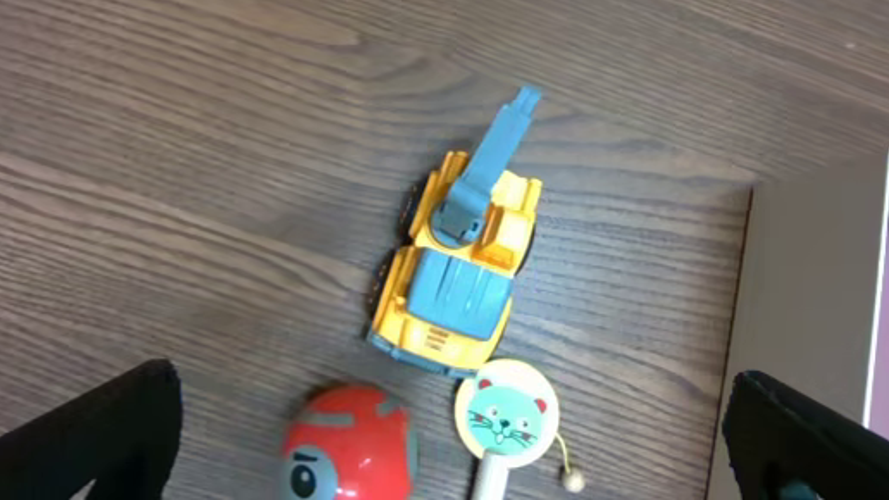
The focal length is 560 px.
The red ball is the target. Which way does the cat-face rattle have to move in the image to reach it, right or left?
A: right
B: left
B: left

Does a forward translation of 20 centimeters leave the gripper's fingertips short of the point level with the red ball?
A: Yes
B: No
B: No

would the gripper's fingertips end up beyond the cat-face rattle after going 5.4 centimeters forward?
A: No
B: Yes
A: No

